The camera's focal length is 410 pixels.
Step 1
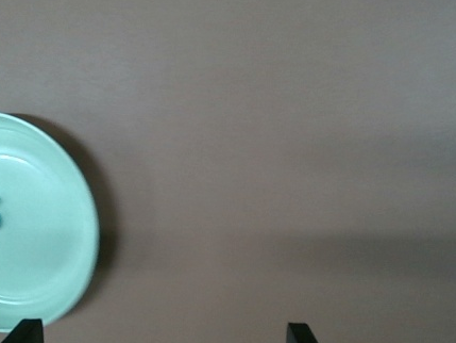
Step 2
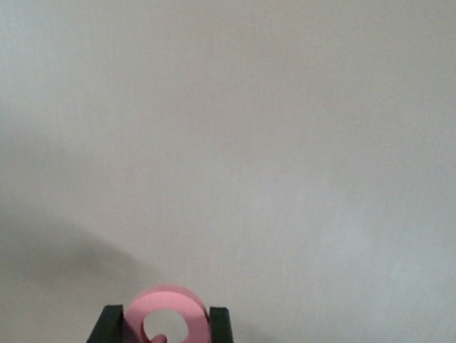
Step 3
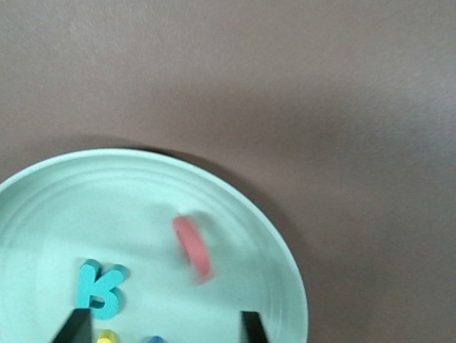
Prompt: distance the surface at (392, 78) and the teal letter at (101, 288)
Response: about 19.4 centimetres

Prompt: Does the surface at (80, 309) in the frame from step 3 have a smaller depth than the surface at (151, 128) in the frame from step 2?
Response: yes

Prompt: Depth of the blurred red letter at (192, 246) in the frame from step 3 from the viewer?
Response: about 22.7 centimetres

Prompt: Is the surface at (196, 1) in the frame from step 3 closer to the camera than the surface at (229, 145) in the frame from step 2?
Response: yes

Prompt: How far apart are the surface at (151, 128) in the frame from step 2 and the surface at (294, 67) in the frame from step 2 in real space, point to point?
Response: about 9.2 centimetres

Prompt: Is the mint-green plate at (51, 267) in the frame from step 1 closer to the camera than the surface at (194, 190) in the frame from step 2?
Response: no

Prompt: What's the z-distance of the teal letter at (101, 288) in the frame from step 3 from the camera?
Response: about 22.9 centimetres

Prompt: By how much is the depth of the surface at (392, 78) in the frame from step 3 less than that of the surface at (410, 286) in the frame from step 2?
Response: 3.6 centimetres

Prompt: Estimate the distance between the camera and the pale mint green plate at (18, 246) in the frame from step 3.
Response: about 22.3 centimetres

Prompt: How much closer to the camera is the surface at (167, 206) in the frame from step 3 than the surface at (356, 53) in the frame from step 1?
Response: 10.2 centimetres

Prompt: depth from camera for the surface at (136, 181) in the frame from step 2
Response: about 23.0 centimetres

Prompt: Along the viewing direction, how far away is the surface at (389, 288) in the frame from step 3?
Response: about 24.8 centimetres

